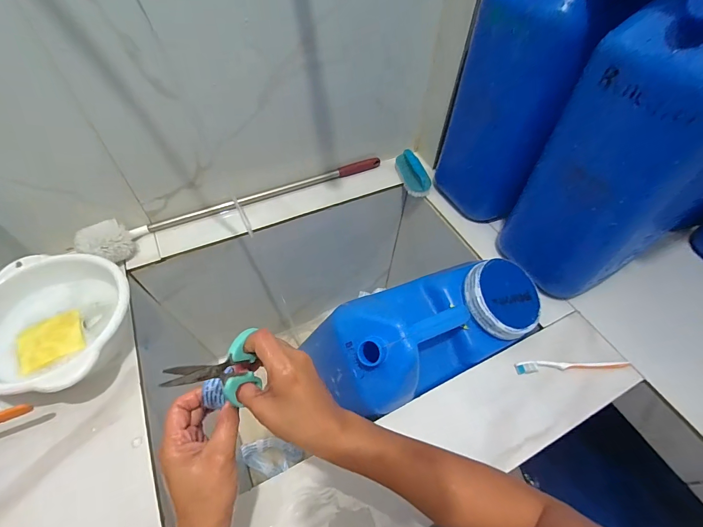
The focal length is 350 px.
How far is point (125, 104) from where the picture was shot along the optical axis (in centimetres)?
50.7

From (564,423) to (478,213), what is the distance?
39.0 cm

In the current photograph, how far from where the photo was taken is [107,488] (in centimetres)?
42.6

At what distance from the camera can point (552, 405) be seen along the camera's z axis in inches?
20.02

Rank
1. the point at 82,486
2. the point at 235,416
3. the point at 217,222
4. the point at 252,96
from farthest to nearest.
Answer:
the point at 217,222 > the point at 252,96 > the point at 82,486 > the point at 235,416

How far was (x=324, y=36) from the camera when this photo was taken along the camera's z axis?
556mm

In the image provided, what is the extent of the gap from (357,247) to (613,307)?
2.158 ft

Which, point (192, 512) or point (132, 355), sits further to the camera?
point (132, 355)

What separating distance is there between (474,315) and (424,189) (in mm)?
312

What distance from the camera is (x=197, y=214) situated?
681mm

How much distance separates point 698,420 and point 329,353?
0.883 metres

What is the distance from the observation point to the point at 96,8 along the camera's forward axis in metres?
0.414

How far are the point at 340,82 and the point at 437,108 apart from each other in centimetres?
20.5

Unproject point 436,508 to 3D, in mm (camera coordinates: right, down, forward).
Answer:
(73, 211, 301)

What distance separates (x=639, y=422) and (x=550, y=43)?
0.581 meters

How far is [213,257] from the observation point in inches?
31.58

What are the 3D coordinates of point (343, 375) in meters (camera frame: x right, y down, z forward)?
(-0.012, 0.161, 0.502)

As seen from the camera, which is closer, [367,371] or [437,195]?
[367,371]

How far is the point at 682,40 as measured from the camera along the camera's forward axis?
0.330m

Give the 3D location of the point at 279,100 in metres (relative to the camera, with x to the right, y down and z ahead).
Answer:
(-0.120, -0.273, 0.588)

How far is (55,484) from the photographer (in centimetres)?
42.9

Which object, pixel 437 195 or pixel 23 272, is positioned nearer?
pixel 23 272

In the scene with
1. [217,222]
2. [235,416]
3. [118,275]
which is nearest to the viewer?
[235,416]
